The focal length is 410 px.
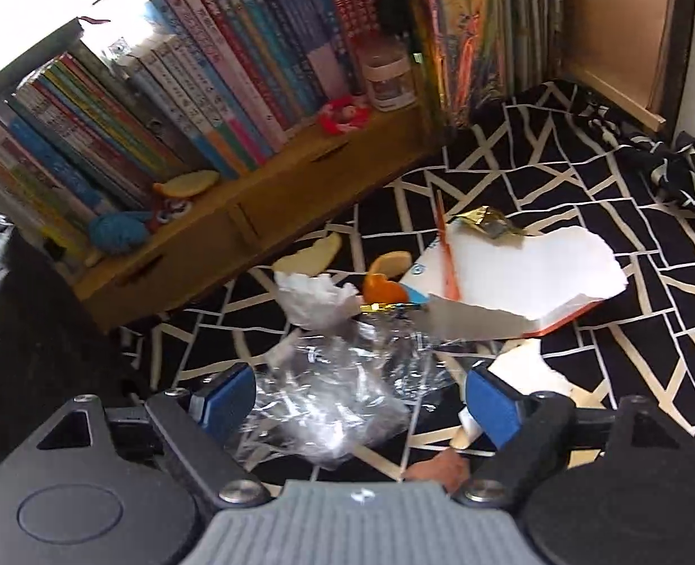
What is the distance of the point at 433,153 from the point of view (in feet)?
1.48

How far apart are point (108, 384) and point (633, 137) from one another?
1.823 ft

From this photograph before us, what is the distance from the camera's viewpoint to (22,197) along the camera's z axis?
1.076 ft

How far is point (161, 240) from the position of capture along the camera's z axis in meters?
0.39

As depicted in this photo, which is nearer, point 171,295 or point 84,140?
point 84,140

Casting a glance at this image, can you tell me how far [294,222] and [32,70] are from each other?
1.074 ft

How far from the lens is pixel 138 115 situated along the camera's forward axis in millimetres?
358

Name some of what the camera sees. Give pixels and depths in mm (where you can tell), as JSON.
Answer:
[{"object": "gold foil scrap", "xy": [488, 221], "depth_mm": 367}, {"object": "clear crumpled plastic wrap", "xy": [324, 400]}, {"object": "white tissue", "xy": [315, 299], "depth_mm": 326}, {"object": "torn white carton", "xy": [527, 271], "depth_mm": 348}]

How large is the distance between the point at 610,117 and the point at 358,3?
1.038ft

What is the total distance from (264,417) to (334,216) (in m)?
0.23

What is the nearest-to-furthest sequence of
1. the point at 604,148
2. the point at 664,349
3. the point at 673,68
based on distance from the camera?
the point at 664,349, the point at 673,68, the point at 604,148

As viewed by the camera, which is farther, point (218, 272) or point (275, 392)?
point (218, 272)

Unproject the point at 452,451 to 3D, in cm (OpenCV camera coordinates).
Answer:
(7.0, 11.5, 26.3)

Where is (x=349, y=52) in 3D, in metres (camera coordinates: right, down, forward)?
(0.000, -0.249, 0.407)

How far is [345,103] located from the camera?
0.42 metres

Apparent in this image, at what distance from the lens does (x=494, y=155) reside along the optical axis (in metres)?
0.44

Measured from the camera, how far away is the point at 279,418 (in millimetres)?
294

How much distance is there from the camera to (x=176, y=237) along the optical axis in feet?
1.28
